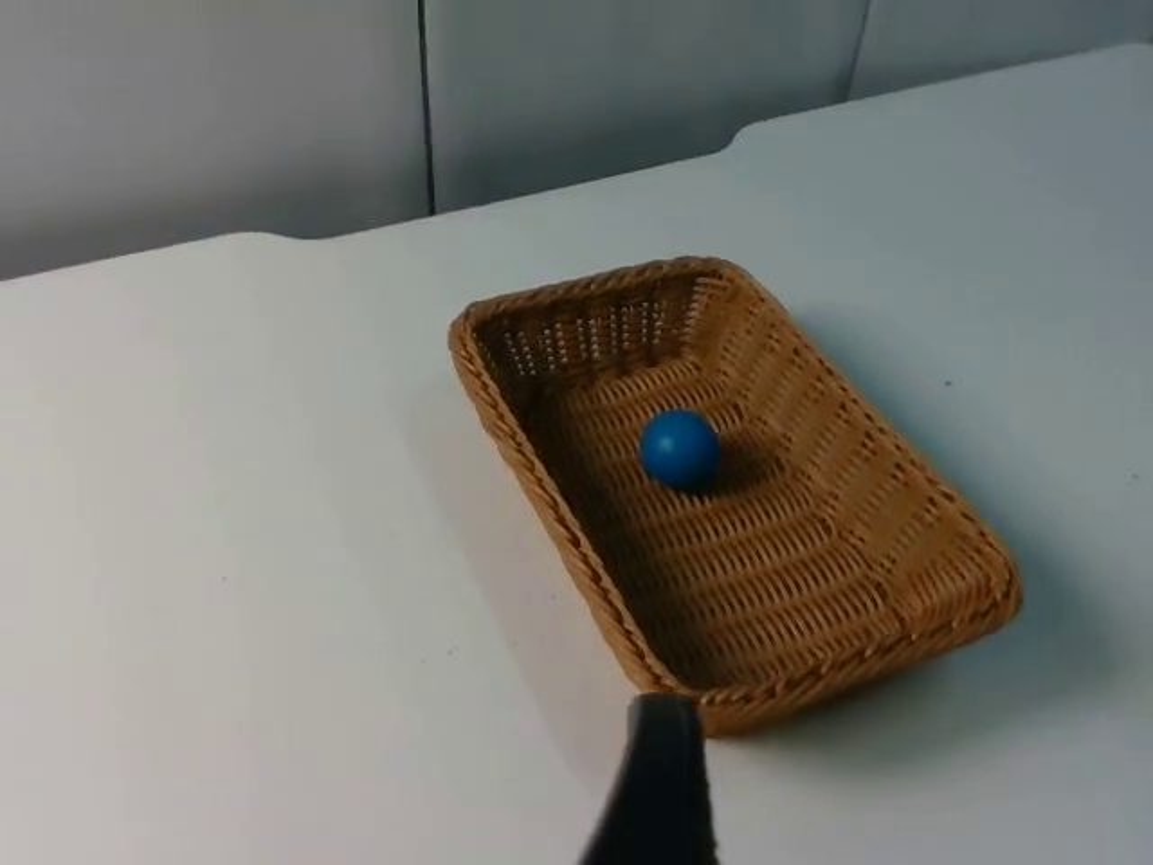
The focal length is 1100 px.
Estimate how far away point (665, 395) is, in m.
0.669
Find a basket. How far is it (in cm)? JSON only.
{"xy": [831, 566], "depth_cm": 57.9}
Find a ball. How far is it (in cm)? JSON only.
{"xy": [678, 440], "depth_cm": 59.0}
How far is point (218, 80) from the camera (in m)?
0.745
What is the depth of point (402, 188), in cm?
85.7
